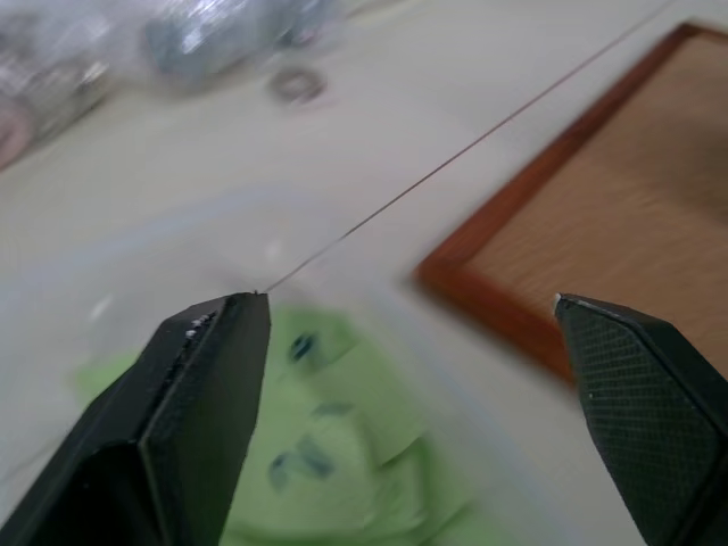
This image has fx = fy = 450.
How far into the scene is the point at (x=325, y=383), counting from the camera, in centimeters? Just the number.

17.9

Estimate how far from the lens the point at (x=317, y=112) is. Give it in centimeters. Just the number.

33.3

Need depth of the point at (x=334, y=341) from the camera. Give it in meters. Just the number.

0.194

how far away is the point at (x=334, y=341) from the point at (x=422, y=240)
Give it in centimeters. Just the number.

8.6

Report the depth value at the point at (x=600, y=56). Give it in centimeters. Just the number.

36.8

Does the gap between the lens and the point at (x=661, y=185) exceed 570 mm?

Nope.

